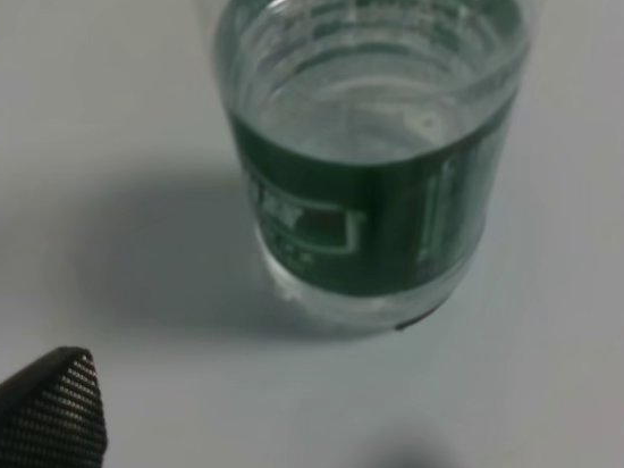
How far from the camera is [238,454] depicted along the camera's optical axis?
0.151 metres

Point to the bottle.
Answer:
[365, 180]

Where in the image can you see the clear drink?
[365,89]

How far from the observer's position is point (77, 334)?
0.558 feet

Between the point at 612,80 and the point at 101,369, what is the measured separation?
17.4 centimetres

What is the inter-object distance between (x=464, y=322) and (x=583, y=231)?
46mm

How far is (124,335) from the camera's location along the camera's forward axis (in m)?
0.169

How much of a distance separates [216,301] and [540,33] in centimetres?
14.4

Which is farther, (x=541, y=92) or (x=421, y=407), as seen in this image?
(x=541, y=92)

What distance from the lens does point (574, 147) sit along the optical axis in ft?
0.669

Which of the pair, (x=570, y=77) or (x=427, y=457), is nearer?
(x=427, y=457)

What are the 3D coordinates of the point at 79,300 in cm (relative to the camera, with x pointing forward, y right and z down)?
(17.5, -5.8, 1.7)

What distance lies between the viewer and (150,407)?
0.158 m

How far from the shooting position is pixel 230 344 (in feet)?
0.548

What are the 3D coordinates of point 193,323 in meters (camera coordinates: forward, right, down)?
(0.171, -0.029, 0.022)

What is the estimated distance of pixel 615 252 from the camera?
18.2cm

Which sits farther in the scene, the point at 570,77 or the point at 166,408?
the point at 570,77

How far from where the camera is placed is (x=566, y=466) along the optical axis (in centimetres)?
15.0

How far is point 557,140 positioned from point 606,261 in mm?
43
